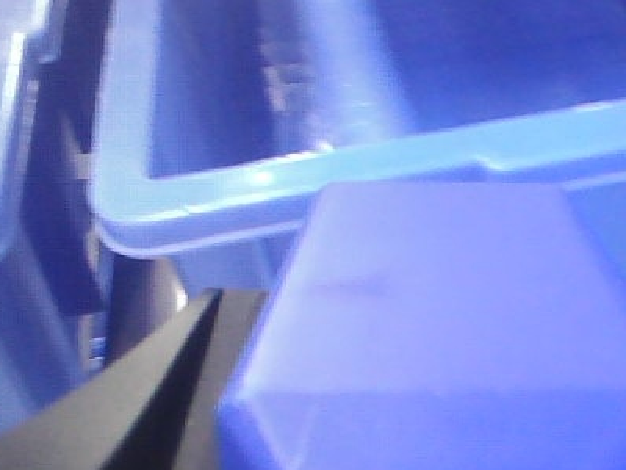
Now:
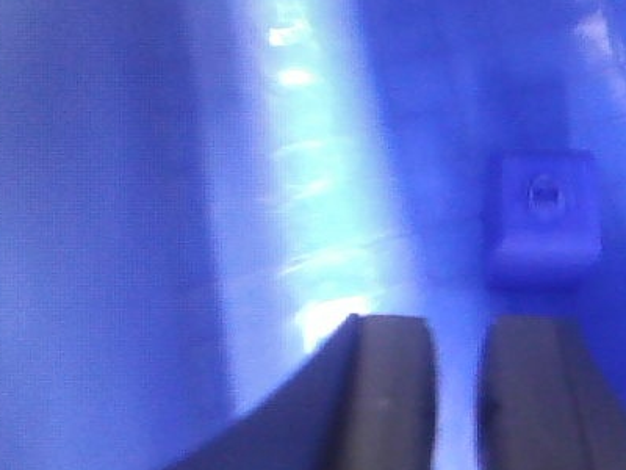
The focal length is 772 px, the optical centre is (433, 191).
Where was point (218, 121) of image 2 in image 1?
[279, 93]
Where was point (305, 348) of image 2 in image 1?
[341, 204]
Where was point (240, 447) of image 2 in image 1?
on the gripper
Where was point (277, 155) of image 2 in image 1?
[322, 109]
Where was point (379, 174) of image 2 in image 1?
[399, 117]
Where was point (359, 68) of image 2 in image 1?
[384, 66]
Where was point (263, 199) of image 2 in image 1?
[311, 131]
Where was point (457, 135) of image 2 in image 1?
[457, 97]
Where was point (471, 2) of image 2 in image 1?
[466, 34]
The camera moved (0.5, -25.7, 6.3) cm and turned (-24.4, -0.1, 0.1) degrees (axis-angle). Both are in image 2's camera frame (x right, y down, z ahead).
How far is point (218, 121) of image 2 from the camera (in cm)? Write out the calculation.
Same point in image 1: (279, 93)
Lens distortion: small
Without the rotation = (279, 93) rotated by (24.4, 0.1, -0.1) degrees = (255, -284)
Shift in y = -284 - 121 = -405 px
Pixels from centre = -284 - 191 = -475 px
Depth = (focal length · move down - pixels from centre · move ahead) / shift = (772 · (-25.7) - (-475) · 6.3) / (-405) = (-19840.4 - (-2992.5)) / (-405) = -16847.9 / (-405) = 41.6 cm
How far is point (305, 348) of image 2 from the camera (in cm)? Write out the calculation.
Same point in image 1: (341, 204)
Lens distortion: small
Without the rotation = (341, 204) rotated by (24.4, 0.1, -0.1) degrees = (334, -143)
Shift in y = -143 - 348 = -491 px
Pixels from centre = -143 - 191 = -334 px
Depth = (focal length · move down - pixels from centre · move ahead) / shift = (772 · (-25.7) - (-334) · 6.3) / (-491) = (-19840.4 - (-2104.2)) / (-491) = -17736.2 / (-491) = 36.1 cm
